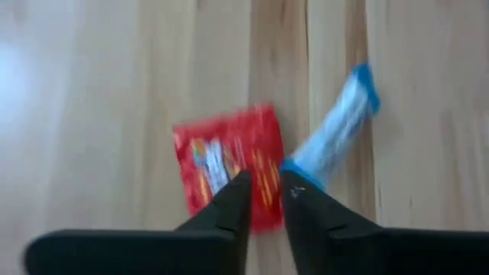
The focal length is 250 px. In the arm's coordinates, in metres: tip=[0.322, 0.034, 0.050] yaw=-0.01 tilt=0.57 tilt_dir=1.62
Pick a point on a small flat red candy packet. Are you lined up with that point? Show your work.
Small flat red candy packet: pixel (230, 162)
Going straight down, the gripper lands at: (265, 186)
Offset right in the picture: about -0.022 m
Offset up in the picture: about 0.015 m
Picture right, in the arm's axes = (cos(yaw), sin(yaw)) = (cos(-0.01), sin(-0.01)) = (1.000, -0.010)
Picture up, in the arm's axes = (-sin(yaw), cos(yaw)) = (0.010, 1.000)
Move = offset right * picture right + offset up * picture up = -0.022 * (1.000, -0.010) + 0.015 * (0.010, 1.000) = (-0.022, 0.015) m
Target = tip + move = (0.322, 0.034) + (-0.022, 0.015) = (0.300, 0.049) m
Distance to move = sqrt((-0.022)^2 + 0.015^2) = 0.027 m
Lined up (within 0.02 m)? 0.027 >= 0.02, so no
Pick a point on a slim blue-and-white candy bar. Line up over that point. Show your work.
Slim blue-and-white candy bar: pixel (330, 129)
Going straight down, the gripper lands at: (265, 186)
Offset right in the picture: about 0.040 m
Offset up in the picture: about 0.033 m
Picture right, in the arm's axes = (cos(yaw), sin(yaw)) = (cos(-0.01), sin(-0.01)) = (1.000, -0.010)
Picture up, in the arm's axes = (-sin(yaw), cos(yaw)) = (0.010, 1.000)
Move = offset right * picture right + offset up * picture up = 0.040 * (1.000, -0.010) + 0.033 * (0.010, 1.000) = (0.040, 0.033) m
Target = tip + move = (0.322, 0.034) + (0.040, 0.033) = (0.362, 0.067) m
Distance to move = sqrt(0.040^2 + 0.033^2) = 0.052 m
Lined up before the move (within 0.02 m)? 0.052 >= 0.02, so no
